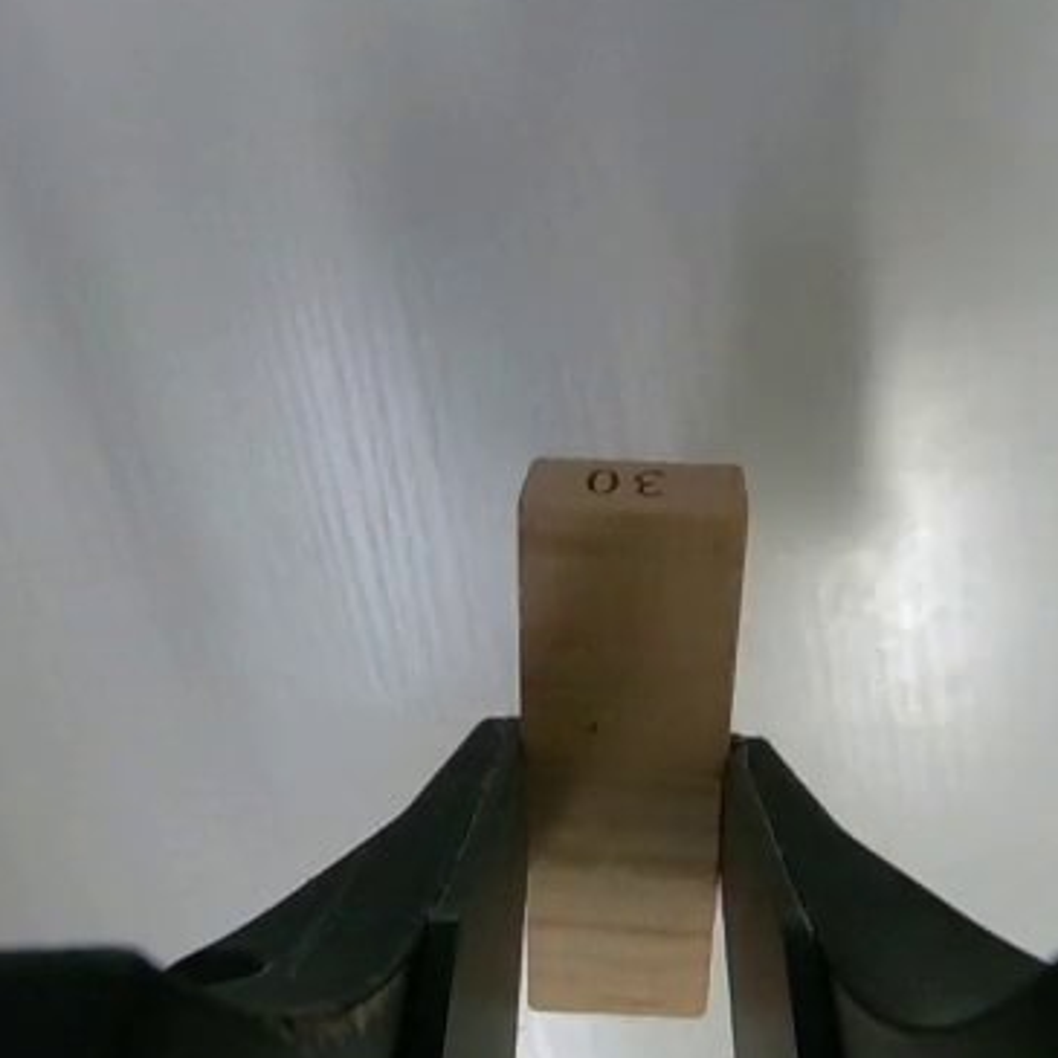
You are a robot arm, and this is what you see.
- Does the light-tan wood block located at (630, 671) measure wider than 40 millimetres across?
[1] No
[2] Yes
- 1
